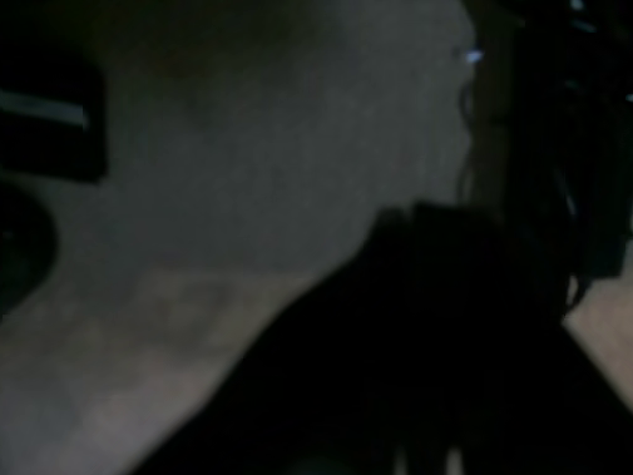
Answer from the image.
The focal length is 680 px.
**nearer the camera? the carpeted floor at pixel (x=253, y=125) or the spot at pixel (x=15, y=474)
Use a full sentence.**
Out of the carpeted floor at pixel (x=253, y=125) and the spot at pixel (x=15, y=474), closest to the camera is the carpeted floor at pixel (x=253, y=125).

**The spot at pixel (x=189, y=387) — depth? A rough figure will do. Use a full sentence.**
Measured from the camera, the spot at pixel (x=189, y=387) is 88 cm away.

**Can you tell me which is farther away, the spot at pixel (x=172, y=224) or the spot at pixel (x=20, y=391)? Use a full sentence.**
Ranking the spot at pixel (x=172, y=224) and the spot at pixel (x=20, y=391) by depth, the farther comes out as the spot at pixel (x=20, y=391).

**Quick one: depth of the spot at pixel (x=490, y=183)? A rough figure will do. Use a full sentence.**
The distance from the camera to the spot at pixel (x=490, y=183) is 70 cm.

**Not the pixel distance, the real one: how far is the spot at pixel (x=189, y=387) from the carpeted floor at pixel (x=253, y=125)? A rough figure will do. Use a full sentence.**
Taking depth into account, the spot at pixel (x=189, y=387) and the carpeted floor at pixel (x=253, y=125) are 36 cm apart.

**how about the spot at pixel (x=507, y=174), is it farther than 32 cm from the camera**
yes

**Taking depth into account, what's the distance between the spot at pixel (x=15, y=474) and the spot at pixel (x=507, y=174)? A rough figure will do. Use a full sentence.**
Measured point to point, the spot at pixel (x=15, y=474) and the spot at pixel (x=507, y=174) are 80 cm apart.

